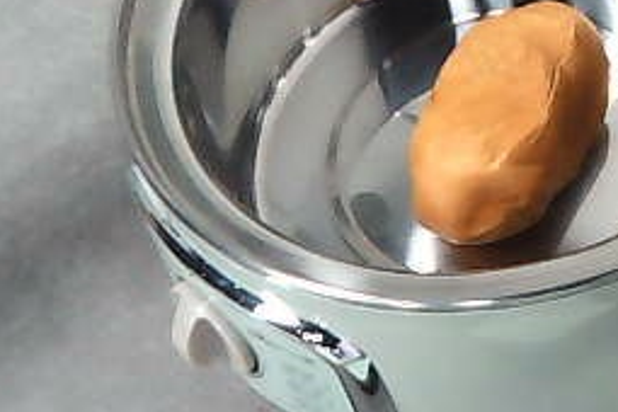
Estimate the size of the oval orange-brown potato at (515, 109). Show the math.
Physical span: about 9.0 cm
Opposite edges: (450, 241), (568, 5)
Apparent span = sqrt((568 - 450)^2 + (241 - 5)^2) = 264 px
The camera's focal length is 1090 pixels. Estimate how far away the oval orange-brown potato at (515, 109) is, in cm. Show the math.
Depth = focal length * physical span / apparent span = 1090 * 9.0 / 264 = 37.2 cm
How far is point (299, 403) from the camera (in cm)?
36.5
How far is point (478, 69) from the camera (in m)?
0.37
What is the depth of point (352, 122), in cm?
45.1
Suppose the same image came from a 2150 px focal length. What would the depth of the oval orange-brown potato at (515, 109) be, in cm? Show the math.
Depth = focal length * physical span / apparent span = 2150 * 9.0 / 264 = 73.3 cm
